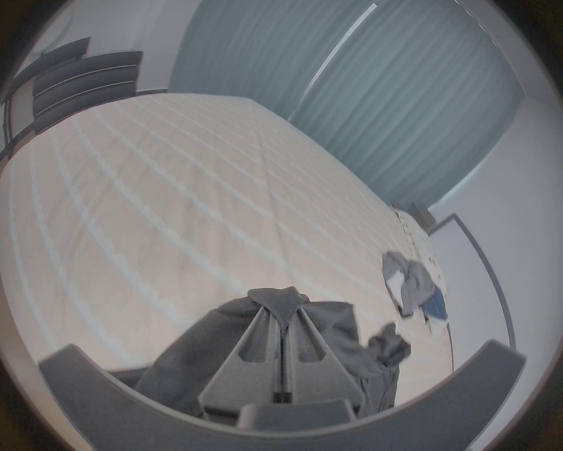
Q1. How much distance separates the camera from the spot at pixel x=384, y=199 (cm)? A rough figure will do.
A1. Approximately 140 cm

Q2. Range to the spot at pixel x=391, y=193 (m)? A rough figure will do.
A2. Approximately 1.33 m

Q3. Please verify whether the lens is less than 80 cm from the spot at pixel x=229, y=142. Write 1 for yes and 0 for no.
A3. 1

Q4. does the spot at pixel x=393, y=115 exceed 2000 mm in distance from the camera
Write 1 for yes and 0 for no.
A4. 0

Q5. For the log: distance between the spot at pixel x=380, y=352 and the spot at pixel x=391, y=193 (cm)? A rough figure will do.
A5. Approximately 158 cm

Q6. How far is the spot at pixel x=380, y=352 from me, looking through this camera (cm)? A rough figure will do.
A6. Approximately 21 cm

